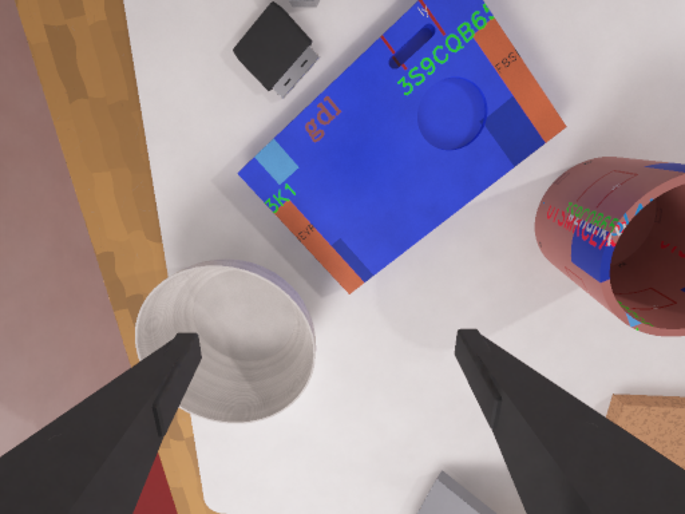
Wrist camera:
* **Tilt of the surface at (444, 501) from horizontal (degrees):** 34
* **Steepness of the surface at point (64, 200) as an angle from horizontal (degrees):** 90
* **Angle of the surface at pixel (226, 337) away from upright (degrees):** 90
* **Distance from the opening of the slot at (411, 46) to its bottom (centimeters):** 1.1
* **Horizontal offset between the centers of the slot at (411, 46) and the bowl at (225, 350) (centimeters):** 21.9
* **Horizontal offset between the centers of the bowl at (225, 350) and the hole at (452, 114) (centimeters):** 20.6
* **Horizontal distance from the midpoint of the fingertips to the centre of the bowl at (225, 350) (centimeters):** 11.8
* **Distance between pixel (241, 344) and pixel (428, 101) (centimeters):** 22.4
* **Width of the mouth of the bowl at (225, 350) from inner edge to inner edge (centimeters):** 11.7
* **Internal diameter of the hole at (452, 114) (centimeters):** 4.3
